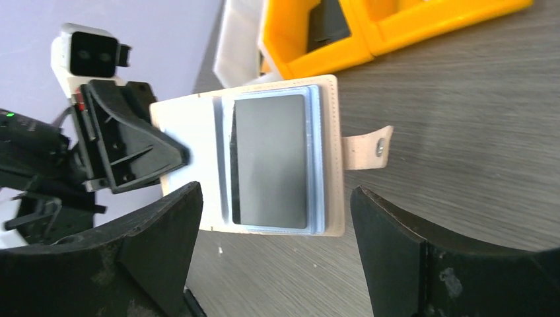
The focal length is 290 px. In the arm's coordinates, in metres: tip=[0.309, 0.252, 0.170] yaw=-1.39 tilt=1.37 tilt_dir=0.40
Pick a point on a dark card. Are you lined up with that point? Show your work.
Dark card: pixel (271, 162)
Going straight down, the gripper lands at: (320, 203)
Offset right in the image ≈ -0.021 m
Offset up in the image ≈ 0.027 m
Image right, in the arm's axes = (cos(yaw), sin(yaw)) = (cos(-1.39), sin(-1.39)) = (0.180, -0.984)
Image up, in the arm's axes = (-sin(yaw), cos(yaw)) = (0.984, 0.180)
Move = offset right * image right + offset up * image up = -0.021 * (0.180, -0.984) + 0.027 * (0.984, 0.180) = (0.023, 0.026) m
Target = tip + move = (0.309, 0.252) + (0.023, 0.026) = (0.332, 0.278) m
Distance to move = sqrt(0.023^2 + 0.026^2) = 0.035 m
Lined up (within 0.02 m)? 0.035 >= 0.02, so no
